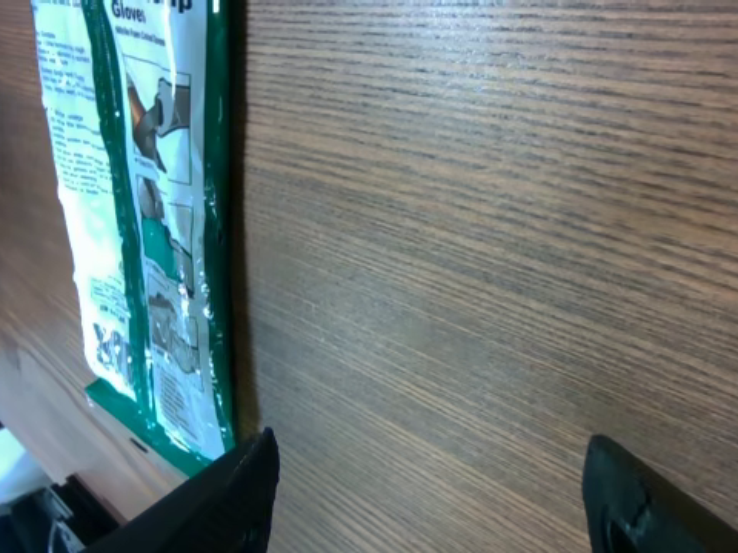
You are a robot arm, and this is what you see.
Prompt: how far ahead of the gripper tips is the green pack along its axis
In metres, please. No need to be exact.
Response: 0.13 metres

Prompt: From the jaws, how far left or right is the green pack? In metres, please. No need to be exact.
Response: left: 0.11 metres

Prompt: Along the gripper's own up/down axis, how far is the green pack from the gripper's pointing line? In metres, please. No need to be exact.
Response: up: 0.07 metres

